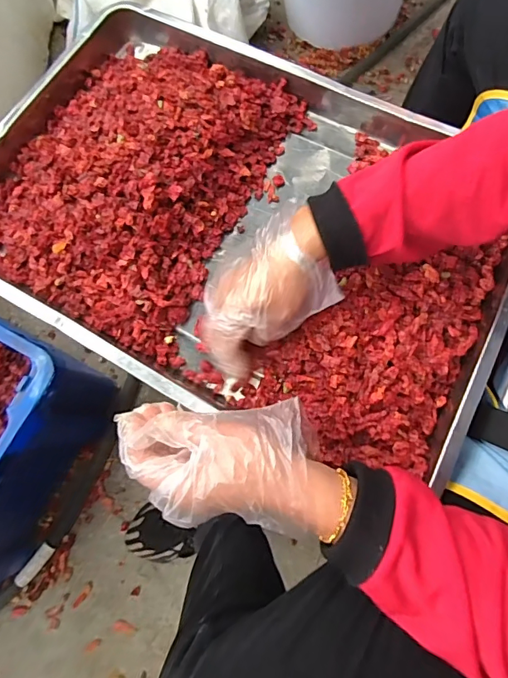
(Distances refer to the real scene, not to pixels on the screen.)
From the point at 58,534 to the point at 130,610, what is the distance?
0.17m

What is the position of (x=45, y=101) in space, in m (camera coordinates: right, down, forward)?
(-0.266, -0.306, 0.535)

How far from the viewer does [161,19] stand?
512mm

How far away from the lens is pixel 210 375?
0.46m

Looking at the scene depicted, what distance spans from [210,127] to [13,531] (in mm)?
674

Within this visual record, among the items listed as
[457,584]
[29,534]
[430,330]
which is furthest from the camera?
[29,534]

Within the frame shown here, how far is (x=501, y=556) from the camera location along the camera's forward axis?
30.4cm

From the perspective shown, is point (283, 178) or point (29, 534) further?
point (29, 534)

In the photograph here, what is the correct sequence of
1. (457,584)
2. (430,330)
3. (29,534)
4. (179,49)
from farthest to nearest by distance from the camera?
(29,534) > (179,49) > (430,330) > (457,584)

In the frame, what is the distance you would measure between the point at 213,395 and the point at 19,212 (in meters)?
0.30

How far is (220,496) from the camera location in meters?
0.31

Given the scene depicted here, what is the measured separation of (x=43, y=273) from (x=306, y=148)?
1.087 ft

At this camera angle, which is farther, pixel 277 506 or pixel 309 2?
pixel 309 2

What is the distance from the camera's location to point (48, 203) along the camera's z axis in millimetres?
464

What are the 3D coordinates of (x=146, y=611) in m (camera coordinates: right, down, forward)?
(-0.166, 0.421, 0.791)

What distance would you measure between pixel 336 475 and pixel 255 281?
15.7cm

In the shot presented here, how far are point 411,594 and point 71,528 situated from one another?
0.66 metres

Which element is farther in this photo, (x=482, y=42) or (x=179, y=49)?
(x=179, y=49)

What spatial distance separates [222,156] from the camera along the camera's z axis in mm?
470

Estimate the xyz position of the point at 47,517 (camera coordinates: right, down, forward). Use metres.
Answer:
(-0.332, 0.279, 0.792)

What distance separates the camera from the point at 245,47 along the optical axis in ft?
1.58

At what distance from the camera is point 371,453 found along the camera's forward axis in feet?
1.37

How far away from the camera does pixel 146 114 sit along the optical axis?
0.45 m
